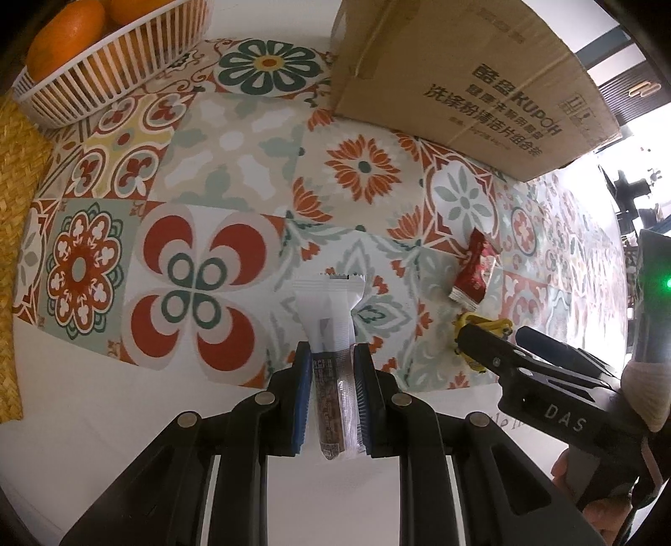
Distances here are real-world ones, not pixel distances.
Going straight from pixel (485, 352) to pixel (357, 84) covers 0.179 m.
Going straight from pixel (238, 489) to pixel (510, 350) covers 0.131 m.
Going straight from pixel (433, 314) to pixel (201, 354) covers 0.150 m.
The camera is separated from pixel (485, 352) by 0.123 m.
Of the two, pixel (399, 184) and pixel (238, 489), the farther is pixel (399, 184).
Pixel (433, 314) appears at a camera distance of 0.168 m.
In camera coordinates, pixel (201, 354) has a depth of 0.128 m.
